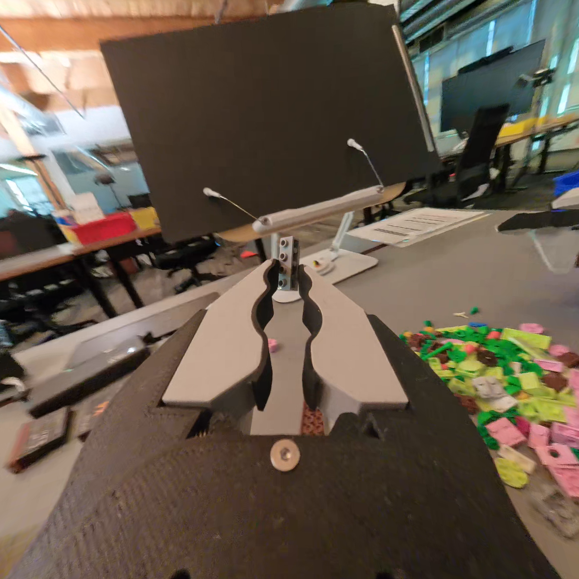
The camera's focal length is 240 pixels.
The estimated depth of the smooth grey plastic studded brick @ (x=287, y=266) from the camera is 14.3 cm.
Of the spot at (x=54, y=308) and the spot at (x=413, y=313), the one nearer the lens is the spot at (x=413, y=313).
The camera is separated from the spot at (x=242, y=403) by 6.8 cm.
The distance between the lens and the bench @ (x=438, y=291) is 35.0 cm.
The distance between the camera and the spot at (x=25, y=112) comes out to 396.4 cm.
